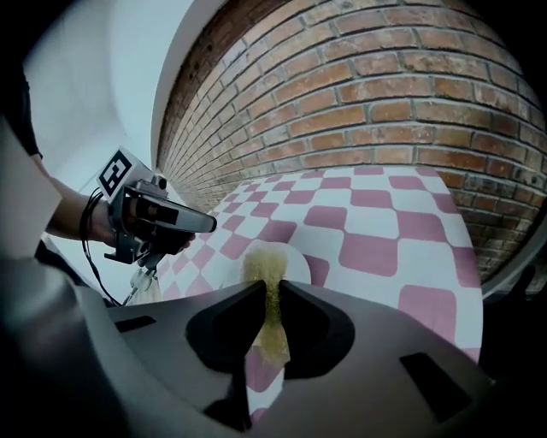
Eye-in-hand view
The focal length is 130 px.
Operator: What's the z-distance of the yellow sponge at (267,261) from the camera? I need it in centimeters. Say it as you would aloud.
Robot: eleven centimetres
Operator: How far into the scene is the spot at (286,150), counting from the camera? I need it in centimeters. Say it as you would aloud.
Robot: forty-four centimetres
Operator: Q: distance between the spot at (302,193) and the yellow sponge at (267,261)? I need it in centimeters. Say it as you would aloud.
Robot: twenty-eight centimetres
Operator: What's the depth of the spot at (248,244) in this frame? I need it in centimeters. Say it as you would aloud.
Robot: twenty-nine centimetres
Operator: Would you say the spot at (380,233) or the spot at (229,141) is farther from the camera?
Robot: the spot at (229,141)
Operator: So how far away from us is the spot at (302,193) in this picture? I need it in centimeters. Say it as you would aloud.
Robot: thirty-six centimetres
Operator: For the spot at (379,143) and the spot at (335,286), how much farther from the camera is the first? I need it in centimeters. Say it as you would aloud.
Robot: eleven centimetres
